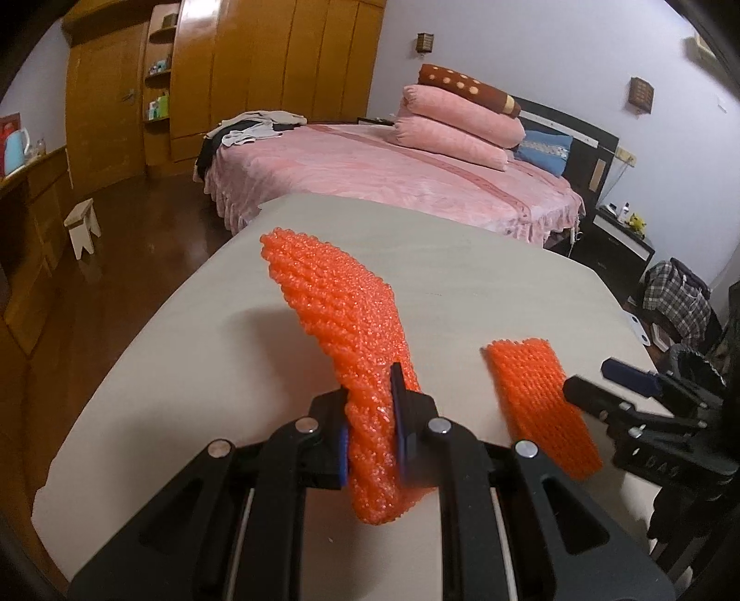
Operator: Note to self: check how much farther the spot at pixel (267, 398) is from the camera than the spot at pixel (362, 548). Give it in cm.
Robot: 6.1
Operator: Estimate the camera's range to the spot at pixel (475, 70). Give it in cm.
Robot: 180.1
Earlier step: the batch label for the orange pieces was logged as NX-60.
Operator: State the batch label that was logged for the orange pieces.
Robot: The batch label logged for the orange pieces was NX-60.
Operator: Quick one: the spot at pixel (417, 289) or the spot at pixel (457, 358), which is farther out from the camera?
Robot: spot at pixel (417, 289)
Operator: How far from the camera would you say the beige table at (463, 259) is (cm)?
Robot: 34.0
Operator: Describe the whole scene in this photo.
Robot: A black gripper holds a bumpy orange piece of netted material above a pale tabletop, with a similar orange piece lying nearby and part of another black gripper at the right. Behind the table is a bedroom with a bed in pink covers, stacked bedding and a blue pillow. Wooden cabinets, a dark wood floor and a small white stool are also in view.
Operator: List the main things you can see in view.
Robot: In view are two orange netted pieces, black grippers, a pale tabletop, a bed with pink covers, stacked bedding, a blue pillow, wooden cabinets and a small white stool.
